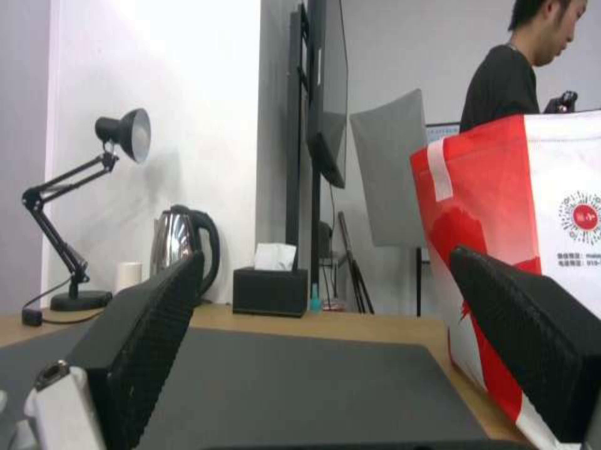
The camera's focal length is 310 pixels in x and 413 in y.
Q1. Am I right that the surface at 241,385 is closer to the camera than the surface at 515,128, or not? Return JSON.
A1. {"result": false}

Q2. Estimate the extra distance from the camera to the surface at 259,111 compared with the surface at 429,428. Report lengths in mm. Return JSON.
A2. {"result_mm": 660}

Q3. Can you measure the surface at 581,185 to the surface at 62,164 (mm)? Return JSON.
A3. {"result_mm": 1463}

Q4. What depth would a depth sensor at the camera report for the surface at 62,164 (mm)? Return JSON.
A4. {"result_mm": 1143}

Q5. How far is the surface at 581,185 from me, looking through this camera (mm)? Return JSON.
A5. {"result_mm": 321}

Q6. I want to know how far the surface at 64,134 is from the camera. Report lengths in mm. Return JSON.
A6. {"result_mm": 1146}

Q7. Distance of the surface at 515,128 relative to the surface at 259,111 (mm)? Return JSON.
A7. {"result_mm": 793}

